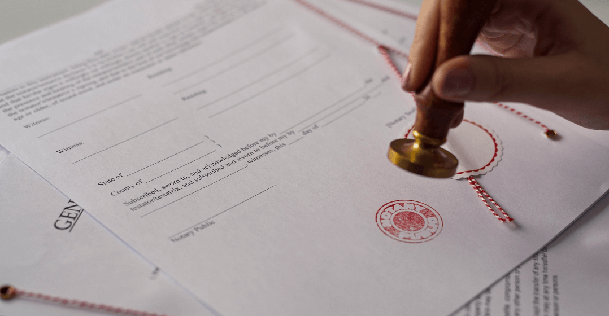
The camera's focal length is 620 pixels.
Work out whether the point at (x=194, y=93) or the brass stamp base at (x=422, y=157) is the more distant one. The point at (x=194, y=93).
Under 20 inches from the camera, the round notary seal stamp at (x=409, y=221)? True or false? True.
How far is the point at (x=301, y=39) to the round notary seal stamp at (x=409, y=221)? 6.3 inches.
Which one is closer up, the point at (x=581, y=150) or the point at (x=301, y=39)? The point at (x=581, y=150).
Find the distance between the point at (x=131, y=207) and the camera. 10.7 inches.
